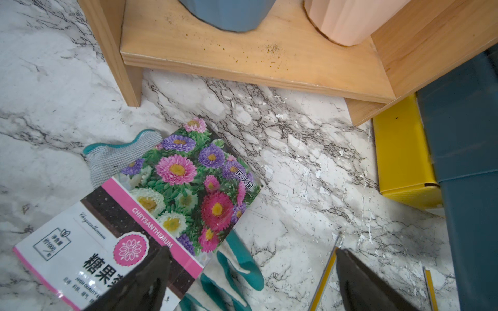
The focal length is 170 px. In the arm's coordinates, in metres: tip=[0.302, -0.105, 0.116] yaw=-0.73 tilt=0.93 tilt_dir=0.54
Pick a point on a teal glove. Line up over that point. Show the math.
Teal glove: pixel (242, 258)
Going straight down, the gripper lands at: (218, 249)
Error right in the picture ≈ 0.025 m
Error up in the picture ≈ -0.008 m
Picture right, in the arm's axes = (cos(yaw), sin(yaw)) = (cos(-0.73), sin(-0.73)) = (0.745, -0.667)
Picture up, in the arm's axes = (-sin(yaw), cos(yaw)) = (0.667, 0.745)
Move = error right × picture right + error up × picture up = 0.025 × (0.745, -0.667) + (-0.008) × (0.667, 0.745) = (0.013, -0.023) m
New position = tip + move = (0.302, -0.105) + (0.013, -0.023) = (0.315, -0.128) m
Length of the move = √(0.013² + (-0.023)²) = 0.026 m
Lined up before moving (within 0.02 m)? 0.026 ≥ 0.02, so no
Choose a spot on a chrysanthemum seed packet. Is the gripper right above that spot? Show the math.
Chrysanthemum seed packet: pixel (151, 204)
Going straight down, the gripper lands at: (218, 249)
Error right in the picture ≈ -0.065 m
Error up in the picture ≈ 0.035 m
Picture right, in the arm's axes = (cos(yaw), sin(yaw)) = (cos(-0.73), sin(-0.73)) = (0.745, -0.667)
Picture up, in the arm's axes = (-sin(yaw), cos(yaw)) = (0.667, 0.745)
Move = error right × picture right + error up × picture up = -0.065 × (0.745, -0.667) + 0.035 × (0.667, 0.745) = (-0.025, 0.069) m
New position = tip + move = (0.302, -0.105) + (-0.025, 0.069) = (0.277, -0.036) m
Length of the move = √((-0.025)² + 0.069²) = 0.073 m
Lined up (within 0.02 m)? 0.073 ≥ 0.02, so no
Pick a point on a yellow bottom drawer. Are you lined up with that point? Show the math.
Yellow bottom drawer: pixel (401, 156)
Going straight down, the gripper lands at: (218, 249)
Error right in the picture ≈ 0.262 m
Error up in the picture ≈ 0.116 m
Picture right, in the arm's axes = (cos(yaw), sin(yaw)) = (cos(-0.73), sin(-0.73)) = (0.745, -0.667)
Picture up, in the arm's axes = (-sin(yaw), cos(yaw)) = (0.667, 0.745)
Move = error right × picture right + error up × picture up = 0.262 × (0.745, -0.667) + 0.116 × (0.667, 0.745) = (0.273, -0.088) m
New position = tip + move = (0.302, -0.105) + (0.273, -0.088) = (0.575, -0.193) m
Length of the move = √(0.273² + (-0.088)²) = 0.287 m
Lined up (within 0.02 m)? 0.287 ≥ 0.02, so no
